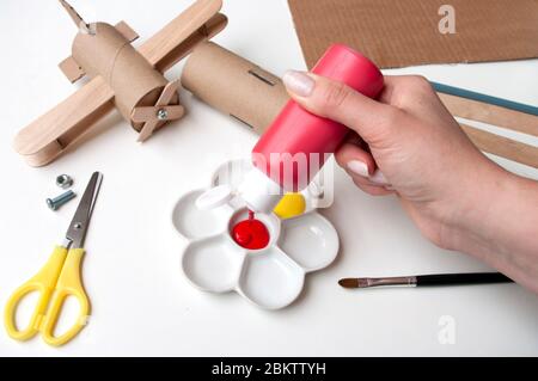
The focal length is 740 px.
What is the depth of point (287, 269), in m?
0.545
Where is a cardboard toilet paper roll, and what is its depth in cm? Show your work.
Pixel: (234, 86)
Endpoints: (188, 60), (279, 111)
Span in the image = sqrt((279 - 188)^2 + (111 - 60)^2) = 104 px
True span: about 8.7 cm
Distance = focal length * true span / span in the image = 740 * 8.7 / 104 = 61.9 cm
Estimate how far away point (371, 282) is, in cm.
54.2
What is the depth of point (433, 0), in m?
0.753
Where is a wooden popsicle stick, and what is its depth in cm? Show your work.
Pixel: (63, 122)
Endpoints: (22, 154), (109, 87)
Span in the image = sqrt((109 - 22)^2 + (154 - 87)^2) = 110 px
True span: about 8.9 cm
Distance = focal length * true span / span in the image = 740 * 8.9 / 110 = 59.9 cm
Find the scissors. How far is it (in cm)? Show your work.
Pixel: (57, 281)
Endpoints: (28, 339), (102, 174)
Span in the image = sqrt((102 - 28)^2 + (339 - 174)^2) = 181 px
True span: about 12.9 cm
Distance = focal length * true span / span in the image = 740 * 12.9 / 181 = 52.7 cm
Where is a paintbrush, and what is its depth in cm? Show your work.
Pixel: (428, 280)
Endpoints: (338, 283), (513, 281)
Span in the image = sqrt((513 - 338)^2 + (283 - 281)^2) = 175 px
True span: about 12.9 cm
Distance = focal length * true span / span in the image = 740 * 12.9 / 175 = 54.5 cm
